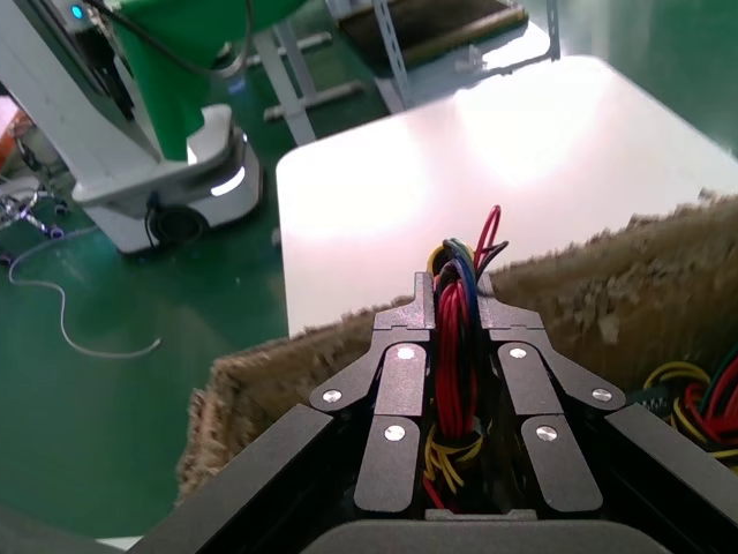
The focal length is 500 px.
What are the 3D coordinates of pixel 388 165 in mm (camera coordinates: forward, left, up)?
(786, -31, 173)

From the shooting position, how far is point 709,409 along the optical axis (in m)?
0.192

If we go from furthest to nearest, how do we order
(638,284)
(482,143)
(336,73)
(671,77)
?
(336,73) > (671,77) > (482,143) > (638,284)

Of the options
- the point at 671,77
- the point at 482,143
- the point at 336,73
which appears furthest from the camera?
the point at 336,73

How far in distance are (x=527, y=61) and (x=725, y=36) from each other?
3.251 feet

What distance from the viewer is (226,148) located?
1.873 metres

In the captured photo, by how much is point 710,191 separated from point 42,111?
1.849 metres

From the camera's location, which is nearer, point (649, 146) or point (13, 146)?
point (649, 146)

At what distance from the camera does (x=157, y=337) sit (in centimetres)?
183.3

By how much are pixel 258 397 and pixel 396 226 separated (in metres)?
0.486

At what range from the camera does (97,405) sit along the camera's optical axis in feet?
5.631

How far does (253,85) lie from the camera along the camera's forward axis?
3200 mm

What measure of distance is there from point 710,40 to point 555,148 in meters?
1.734

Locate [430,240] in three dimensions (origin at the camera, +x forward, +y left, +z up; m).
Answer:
(0.638, -0.080, 0.046)

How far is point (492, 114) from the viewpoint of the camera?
786 millimetres

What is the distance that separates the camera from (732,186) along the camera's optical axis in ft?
1.737

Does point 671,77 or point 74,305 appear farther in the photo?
point 74,305

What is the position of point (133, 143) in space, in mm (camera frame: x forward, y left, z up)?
(1783, 790, 450)

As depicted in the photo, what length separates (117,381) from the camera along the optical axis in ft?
5.755

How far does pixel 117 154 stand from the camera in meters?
1.808

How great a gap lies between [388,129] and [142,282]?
62.71 inches

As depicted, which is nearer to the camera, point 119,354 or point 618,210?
point 618,210

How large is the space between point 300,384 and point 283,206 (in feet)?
2.003
